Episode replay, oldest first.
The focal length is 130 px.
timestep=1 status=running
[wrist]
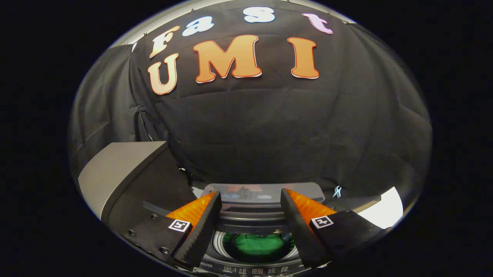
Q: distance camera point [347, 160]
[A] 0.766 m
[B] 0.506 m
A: [A]
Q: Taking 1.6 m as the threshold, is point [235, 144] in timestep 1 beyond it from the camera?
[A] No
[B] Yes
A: [A]
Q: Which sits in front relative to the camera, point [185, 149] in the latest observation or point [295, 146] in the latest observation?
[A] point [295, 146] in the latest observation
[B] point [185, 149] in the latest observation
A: [A]
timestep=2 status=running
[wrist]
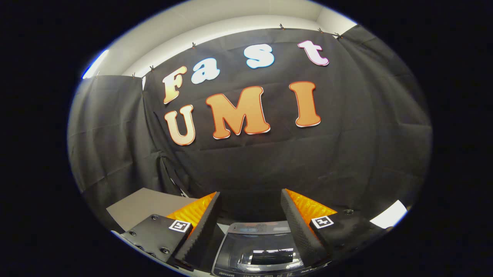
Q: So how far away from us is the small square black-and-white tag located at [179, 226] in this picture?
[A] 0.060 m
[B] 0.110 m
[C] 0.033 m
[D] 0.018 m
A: [A]
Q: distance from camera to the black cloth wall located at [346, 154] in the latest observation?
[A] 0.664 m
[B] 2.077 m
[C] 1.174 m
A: [A]
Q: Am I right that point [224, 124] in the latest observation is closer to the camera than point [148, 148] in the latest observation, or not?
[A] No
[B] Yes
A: [B]
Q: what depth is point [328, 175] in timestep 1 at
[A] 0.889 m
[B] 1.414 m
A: [A]
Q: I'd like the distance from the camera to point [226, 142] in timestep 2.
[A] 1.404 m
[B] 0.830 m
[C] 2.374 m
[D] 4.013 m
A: [B]
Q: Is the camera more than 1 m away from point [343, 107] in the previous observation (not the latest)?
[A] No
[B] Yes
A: [A]
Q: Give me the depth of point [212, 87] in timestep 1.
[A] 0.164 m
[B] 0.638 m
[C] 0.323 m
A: [B]
